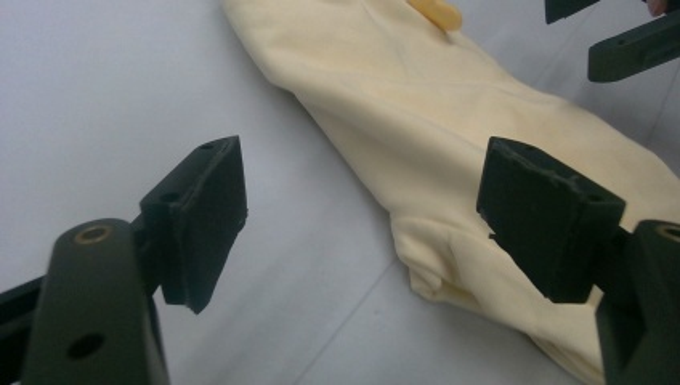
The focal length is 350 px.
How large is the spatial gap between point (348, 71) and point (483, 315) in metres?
0.139

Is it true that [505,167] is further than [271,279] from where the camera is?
No

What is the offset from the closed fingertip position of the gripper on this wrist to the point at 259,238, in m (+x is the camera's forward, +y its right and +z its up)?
(0.056, -0.043, -0.026)

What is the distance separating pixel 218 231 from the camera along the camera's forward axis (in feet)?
0.289

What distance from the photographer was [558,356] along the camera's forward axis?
16.3 centimetres

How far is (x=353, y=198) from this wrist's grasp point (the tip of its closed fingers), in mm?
78

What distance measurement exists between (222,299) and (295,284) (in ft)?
0.105

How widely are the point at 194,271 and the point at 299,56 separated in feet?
0.439

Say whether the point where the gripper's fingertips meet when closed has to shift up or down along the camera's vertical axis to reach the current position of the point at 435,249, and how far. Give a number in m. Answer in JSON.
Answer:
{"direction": "down", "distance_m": 0.030}

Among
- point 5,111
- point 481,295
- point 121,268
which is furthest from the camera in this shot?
point 5,111

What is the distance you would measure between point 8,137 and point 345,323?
7.00 inches

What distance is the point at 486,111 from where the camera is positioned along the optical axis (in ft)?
0.636

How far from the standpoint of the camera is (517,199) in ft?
0.298

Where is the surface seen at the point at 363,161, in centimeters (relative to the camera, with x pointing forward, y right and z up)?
(18.1, 1.2, 1.6)

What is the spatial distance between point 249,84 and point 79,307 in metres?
0.173

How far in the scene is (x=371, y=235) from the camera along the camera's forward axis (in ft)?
0.583

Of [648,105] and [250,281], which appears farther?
[648,105]

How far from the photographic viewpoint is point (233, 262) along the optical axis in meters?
0.157

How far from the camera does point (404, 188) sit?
0.559 ft

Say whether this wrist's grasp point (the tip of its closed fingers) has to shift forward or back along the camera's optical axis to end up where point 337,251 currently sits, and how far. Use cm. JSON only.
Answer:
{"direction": "forward", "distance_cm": 6.2}

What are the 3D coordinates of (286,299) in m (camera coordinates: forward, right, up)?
(0.154, -0.024, -0.047)

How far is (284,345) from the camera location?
0.145 metres

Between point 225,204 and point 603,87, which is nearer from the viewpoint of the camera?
point 225,204

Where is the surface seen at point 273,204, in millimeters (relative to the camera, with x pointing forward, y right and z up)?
(174, -33, -6)

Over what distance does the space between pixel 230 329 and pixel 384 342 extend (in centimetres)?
6.7

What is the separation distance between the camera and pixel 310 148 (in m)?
0.194

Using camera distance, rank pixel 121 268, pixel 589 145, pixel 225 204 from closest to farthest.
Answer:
pixel 121 268
pixel 225 204
pixel 589 145
